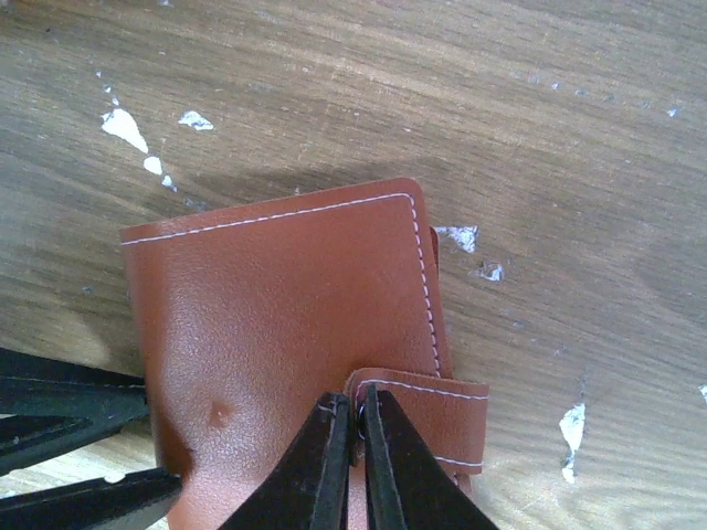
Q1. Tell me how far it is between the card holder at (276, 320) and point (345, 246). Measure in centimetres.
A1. Around 2.4 cm, point to point.

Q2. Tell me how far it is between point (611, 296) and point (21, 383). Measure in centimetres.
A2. Around 13.7 cm, point to point.

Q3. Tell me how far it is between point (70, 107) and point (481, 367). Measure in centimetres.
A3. Around 12.7 cm, point to point.

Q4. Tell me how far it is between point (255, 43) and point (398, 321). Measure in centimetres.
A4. Around 7.7 cm, point to point.

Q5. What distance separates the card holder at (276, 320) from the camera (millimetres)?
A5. 102 mm.

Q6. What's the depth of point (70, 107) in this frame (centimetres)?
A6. Maybe 11.1 cm.

